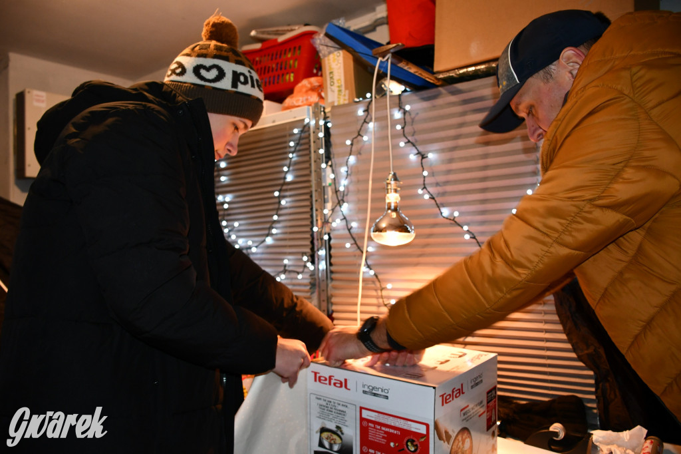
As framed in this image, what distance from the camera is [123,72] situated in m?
3.77

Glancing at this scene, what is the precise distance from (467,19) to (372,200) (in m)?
0.93

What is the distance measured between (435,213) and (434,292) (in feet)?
3.71

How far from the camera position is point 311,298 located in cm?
255

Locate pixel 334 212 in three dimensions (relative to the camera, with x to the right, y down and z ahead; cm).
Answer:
(-3, -8, 246)

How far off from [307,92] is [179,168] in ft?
5.50

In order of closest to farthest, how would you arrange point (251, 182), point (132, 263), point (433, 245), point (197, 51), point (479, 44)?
1. point (132, 263)
2. point (197, 51)
3. point (479, 44)
4. point (433, 245)
5. point (251, 182)

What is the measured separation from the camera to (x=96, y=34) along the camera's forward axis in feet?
9.87

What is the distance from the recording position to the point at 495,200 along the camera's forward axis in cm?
200

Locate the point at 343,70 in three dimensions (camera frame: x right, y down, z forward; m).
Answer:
(0.02, -0.83, 2.42)

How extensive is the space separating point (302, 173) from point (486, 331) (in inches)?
51.1

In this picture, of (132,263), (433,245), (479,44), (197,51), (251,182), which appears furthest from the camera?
(251,182)

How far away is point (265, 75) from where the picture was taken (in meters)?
2.78

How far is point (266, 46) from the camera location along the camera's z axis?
2.78 meters

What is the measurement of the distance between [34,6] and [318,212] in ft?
6.65

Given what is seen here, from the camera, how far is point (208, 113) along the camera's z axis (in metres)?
1.46

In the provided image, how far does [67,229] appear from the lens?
1.00 metres

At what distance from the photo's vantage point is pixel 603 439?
4.62 feet

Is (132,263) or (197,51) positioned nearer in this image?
(132,263)

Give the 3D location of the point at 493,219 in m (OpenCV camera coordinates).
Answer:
(0.68, -0.03, 2.01)

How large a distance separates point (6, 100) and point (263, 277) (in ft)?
9.79

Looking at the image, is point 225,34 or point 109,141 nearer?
point 109,141

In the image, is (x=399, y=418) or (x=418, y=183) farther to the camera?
(x=418, y=183)
